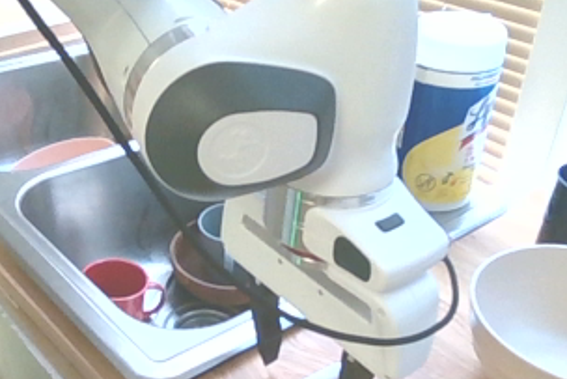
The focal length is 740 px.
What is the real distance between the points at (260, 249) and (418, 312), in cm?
14.6
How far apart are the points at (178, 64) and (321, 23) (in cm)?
8.1
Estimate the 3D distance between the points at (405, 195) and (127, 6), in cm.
21.7
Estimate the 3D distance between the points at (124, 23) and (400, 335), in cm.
26.3
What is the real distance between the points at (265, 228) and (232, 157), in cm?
16.7
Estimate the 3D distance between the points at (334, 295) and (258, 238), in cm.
8.7
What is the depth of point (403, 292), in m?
0.467
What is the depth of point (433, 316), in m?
0.483
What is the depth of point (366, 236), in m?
0.459
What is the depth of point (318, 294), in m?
0.532
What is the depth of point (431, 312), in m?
0.480
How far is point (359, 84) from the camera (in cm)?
41.6
